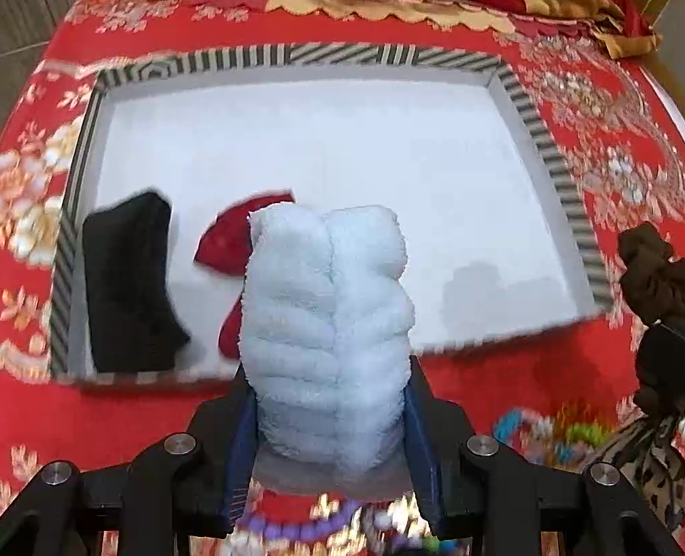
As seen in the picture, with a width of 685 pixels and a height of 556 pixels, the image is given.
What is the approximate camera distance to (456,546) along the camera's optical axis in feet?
0.62

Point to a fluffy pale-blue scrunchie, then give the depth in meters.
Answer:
[327, 320], 0.100 meters

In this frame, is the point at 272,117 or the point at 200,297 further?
the point at 272,117

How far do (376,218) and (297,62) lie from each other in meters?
0.23

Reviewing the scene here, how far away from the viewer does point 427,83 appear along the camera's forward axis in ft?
1.06

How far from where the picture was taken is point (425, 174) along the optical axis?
28.4 cm

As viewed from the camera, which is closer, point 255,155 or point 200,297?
point 200,297

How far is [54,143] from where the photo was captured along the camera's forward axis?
260 mm

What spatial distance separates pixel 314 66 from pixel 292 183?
10.5 cm

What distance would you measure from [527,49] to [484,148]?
0.646ft

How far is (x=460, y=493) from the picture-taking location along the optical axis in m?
0.07

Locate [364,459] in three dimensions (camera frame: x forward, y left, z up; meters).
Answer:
(0.096, -0.006, -0.044)

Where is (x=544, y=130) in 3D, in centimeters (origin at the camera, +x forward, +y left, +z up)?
(27.7, -15.4, 11.0)

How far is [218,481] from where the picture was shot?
0.233 ft

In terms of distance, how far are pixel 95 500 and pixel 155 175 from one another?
9.38 inches

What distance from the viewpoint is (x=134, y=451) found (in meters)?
0.20

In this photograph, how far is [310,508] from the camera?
198 millimetres

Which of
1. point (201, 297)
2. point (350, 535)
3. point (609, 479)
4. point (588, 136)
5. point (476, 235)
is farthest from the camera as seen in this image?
point (588, 136)
